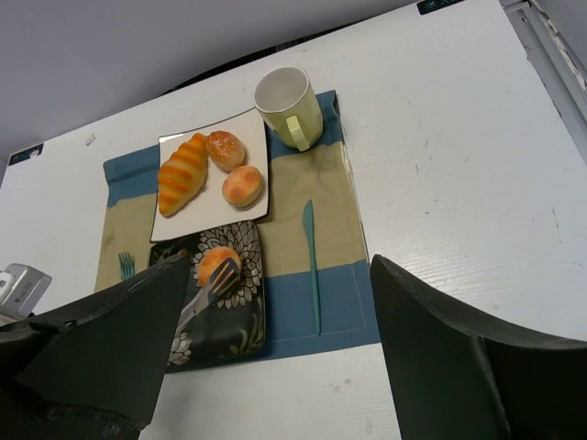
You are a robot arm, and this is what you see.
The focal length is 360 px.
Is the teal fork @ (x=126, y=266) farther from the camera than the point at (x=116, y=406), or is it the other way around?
the teal fork @ (x=126, y=266)
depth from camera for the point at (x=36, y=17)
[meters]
approx. 0.617 m
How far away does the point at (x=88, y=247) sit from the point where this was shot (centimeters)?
approx. 66.5 cm
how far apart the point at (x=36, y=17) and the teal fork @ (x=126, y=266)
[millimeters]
approx. 460 mm
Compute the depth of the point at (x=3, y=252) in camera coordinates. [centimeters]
approx. 75.0 cm
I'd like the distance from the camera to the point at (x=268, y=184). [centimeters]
approx. 55.6 cm
